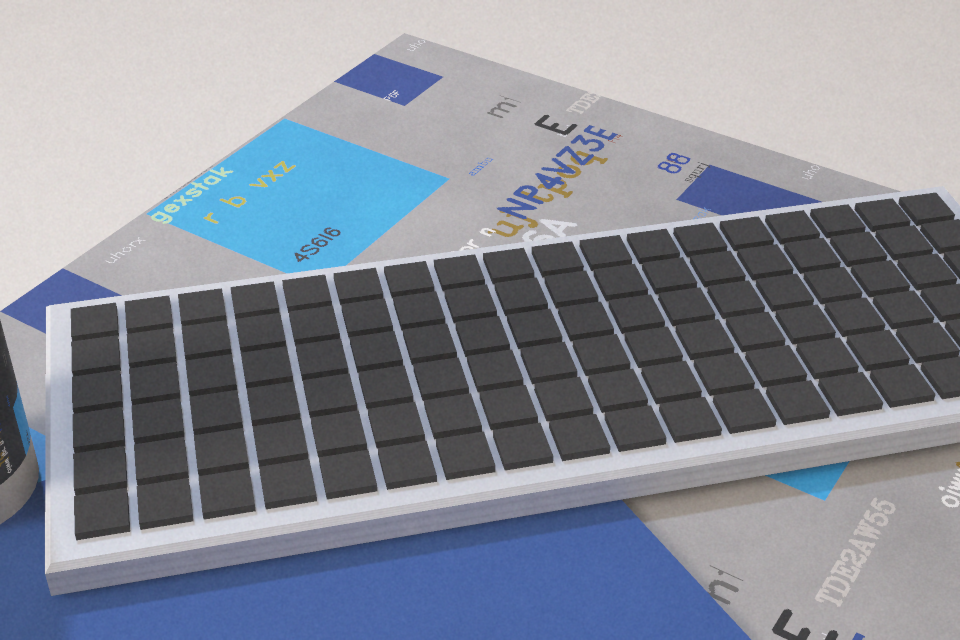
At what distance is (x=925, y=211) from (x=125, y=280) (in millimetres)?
315

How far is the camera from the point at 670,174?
2.020ft

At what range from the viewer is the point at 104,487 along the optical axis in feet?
1.460

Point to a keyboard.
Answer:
(493, 383)

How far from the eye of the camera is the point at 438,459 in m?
0.458

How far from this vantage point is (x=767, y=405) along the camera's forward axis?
0.474 metres

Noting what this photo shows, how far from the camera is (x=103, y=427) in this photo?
46.4cm

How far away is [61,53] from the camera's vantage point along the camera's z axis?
220.6 centimetres

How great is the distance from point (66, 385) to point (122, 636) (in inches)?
4.02

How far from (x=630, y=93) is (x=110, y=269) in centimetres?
163.4

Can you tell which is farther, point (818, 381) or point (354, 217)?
point (354, 217)

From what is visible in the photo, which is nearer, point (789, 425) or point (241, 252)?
point (789, 425)

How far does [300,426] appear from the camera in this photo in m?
0.465

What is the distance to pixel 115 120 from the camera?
6.737 feet

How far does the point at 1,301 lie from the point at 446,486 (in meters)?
1.401

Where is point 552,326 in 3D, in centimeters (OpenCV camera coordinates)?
(2.6, 0.2, 50.6)

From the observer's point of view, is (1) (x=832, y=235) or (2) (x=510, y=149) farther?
(2) (x=510, y=149)

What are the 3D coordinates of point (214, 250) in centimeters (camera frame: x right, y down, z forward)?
(-10.6, -2.8, 57.1)
